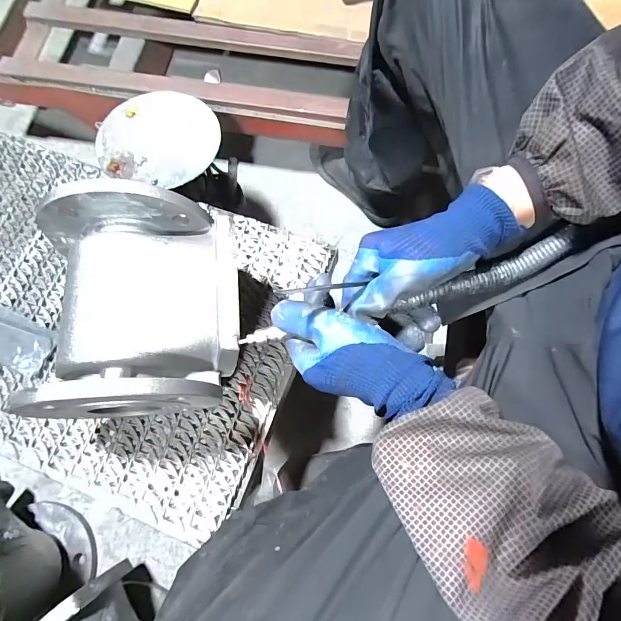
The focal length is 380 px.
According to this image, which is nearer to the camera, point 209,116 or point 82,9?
point 209,116

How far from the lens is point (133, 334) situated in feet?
1.104

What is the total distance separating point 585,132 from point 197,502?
1.601 ft

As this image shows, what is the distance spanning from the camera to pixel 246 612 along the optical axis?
227 millimetres

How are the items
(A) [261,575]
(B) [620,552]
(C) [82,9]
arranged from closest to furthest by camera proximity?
(B) [620,552]
(A) [261,575]
(C) [82,9]

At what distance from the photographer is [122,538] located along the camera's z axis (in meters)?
0.587

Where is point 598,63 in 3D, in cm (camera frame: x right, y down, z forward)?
(19.3, -16.6, 25.7)

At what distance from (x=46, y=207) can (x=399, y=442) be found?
364mm

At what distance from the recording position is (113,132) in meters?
0.526

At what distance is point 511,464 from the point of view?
23.1 cm

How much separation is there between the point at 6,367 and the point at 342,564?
1.520 feet

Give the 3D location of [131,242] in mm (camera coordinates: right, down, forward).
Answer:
(-168, -64, 361)

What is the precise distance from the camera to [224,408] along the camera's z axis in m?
0.458

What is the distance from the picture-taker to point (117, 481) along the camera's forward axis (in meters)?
0.431

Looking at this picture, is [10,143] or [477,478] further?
[10,143]

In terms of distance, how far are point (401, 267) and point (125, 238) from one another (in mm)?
256

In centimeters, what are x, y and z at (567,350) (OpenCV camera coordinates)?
(18.9, 3.0, 28.2)

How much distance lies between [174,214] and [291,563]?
0.317m

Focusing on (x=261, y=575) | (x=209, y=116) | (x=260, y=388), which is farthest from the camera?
(x=209, y=116)

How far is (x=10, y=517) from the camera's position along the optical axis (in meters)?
0.526

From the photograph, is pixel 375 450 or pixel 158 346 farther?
pixel 158 346

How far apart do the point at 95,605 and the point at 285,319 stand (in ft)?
1.389

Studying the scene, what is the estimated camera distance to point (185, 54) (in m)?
0.875
